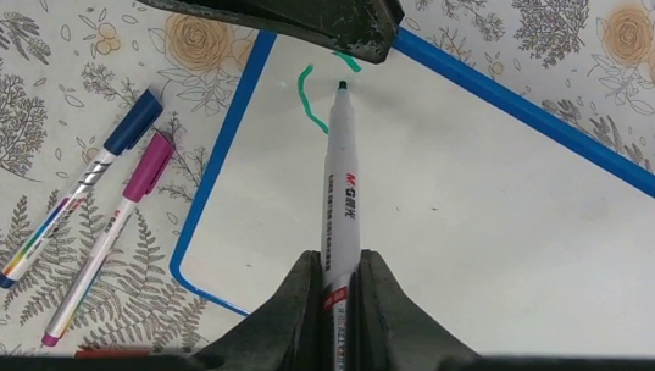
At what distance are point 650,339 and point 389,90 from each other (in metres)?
0.181

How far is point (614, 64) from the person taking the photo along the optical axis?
1.178ft

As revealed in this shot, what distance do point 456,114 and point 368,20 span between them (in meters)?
0.046

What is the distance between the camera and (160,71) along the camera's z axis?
0.316 metres

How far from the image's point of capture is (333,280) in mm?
126

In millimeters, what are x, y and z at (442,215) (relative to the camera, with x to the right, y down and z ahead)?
(48, 13, 219)

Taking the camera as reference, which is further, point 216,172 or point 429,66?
point 216,172

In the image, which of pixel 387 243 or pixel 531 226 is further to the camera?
pixel 387 243

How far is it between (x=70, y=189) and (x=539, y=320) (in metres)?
0.267

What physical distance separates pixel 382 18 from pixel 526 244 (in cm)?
12.5

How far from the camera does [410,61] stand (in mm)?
166

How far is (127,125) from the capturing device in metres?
0.306

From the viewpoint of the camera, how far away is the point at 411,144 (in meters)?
0.193

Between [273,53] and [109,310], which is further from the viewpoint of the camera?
[109,310]

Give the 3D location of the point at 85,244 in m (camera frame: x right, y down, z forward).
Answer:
(-0.144, 0.036, 0.318)

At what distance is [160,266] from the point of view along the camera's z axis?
326 millimetres

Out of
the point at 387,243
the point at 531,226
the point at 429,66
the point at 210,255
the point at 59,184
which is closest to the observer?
the point at 429,66

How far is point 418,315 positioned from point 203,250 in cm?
19.7

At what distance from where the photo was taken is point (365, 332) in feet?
0.313

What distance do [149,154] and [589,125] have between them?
291 millimetres

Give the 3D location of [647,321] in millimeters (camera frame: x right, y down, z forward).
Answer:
(147, 62, 235)

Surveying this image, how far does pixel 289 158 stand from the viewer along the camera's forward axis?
0.209 m

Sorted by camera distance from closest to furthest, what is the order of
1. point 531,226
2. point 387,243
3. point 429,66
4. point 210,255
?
point 429,66 < point 531,226 < point 387,243 < point 210,255
